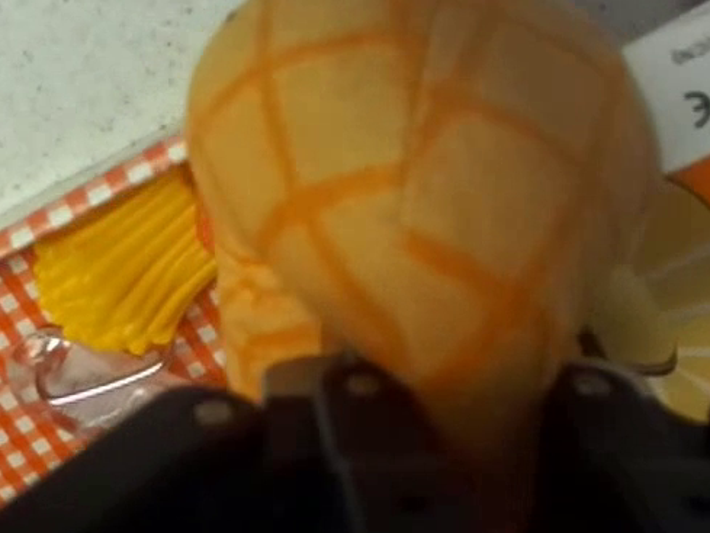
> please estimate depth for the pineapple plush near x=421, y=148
Estimated at 13.7 cm.
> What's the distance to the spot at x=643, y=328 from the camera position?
Its depth is about 25.8 cm.
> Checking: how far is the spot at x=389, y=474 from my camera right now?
Maybe 10.5 cm.
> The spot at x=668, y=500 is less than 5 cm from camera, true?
No
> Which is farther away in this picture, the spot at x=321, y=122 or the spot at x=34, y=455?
It would be the spot at x=34, y=455.
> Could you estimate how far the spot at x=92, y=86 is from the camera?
32.8 cm or so.
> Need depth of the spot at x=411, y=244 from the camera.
Somewhere near 13.5 cm.
